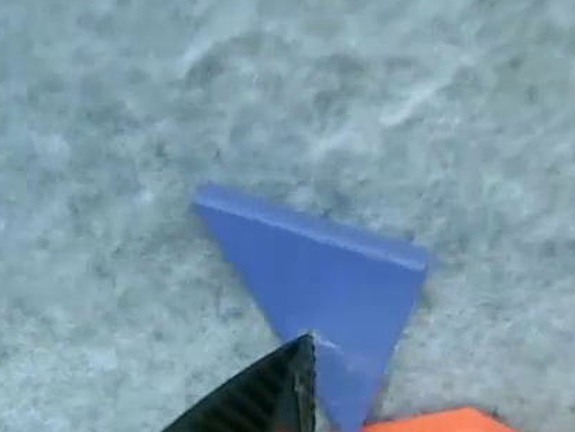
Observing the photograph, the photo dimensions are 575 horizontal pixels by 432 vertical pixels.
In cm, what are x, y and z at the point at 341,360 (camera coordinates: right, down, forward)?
(1.1, 3.0, 13.0)

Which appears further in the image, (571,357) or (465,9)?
(571,357)

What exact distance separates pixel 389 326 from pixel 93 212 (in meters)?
0.064

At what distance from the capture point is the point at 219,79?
0.122m

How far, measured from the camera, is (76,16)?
0.395 feet

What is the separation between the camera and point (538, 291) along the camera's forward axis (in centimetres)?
13.0

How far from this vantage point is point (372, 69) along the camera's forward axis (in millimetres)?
118

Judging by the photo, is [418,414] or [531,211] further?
[418,414]

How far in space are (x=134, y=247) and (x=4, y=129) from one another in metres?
0.033

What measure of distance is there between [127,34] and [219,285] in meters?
0.052

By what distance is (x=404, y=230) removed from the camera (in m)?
0.128

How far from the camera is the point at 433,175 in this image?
0.406 feet

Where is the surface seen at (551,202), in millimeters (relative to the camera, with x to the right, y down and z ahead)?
(52, -3, 123)

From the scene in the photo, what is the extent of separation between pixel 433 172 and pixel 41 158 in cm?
7.7

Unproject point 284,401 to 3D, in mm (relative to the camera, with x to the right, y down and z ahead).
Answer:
(-1, 33, 110)

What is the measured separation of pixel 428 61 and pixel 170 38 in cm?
4.7

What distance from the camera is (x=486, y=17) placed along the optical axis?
11.2 centimetres

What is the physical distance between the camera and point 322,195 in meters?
0.128

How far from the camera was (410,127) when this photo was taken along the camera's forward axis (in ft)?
0.396

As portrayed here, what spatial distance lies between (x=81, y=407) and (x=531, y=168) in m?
0.115
